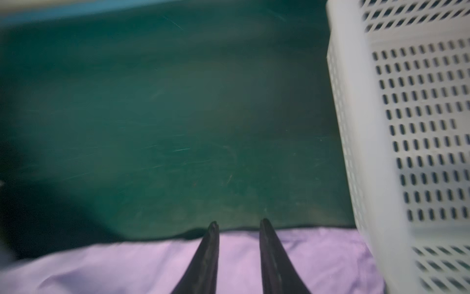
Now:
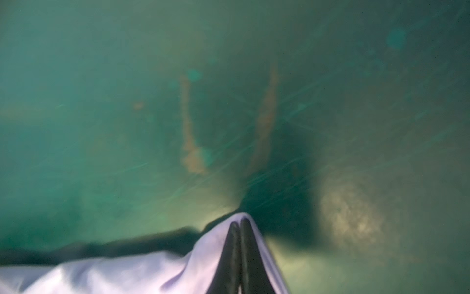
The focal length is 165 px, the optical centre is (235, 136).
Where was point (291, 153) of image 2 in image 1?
out of view
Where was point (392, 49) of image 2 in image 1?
out of view
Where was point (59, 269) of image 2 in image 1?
out of view
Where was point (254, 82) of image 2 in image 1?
out of view
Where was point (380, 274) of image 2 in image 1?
out of view
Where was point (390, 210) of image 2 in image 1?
out of view
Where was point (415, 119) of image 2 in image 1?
out of view
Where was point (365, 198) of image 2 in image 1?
out of view
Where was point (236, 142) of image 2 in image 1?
out of view
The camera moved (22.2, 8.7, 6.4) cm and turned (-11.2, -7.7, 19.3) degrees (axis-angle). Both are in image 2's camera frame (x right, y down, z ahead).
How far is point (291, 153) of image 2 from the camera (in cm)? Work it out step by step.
In image 1: out of view, so can't triangulate
Depth ≈ 8.7 cm
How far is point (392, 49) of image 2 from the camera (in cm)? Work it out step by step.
In image 1: out of view, so can't triangulate
Depth ≈ 7.2 cm
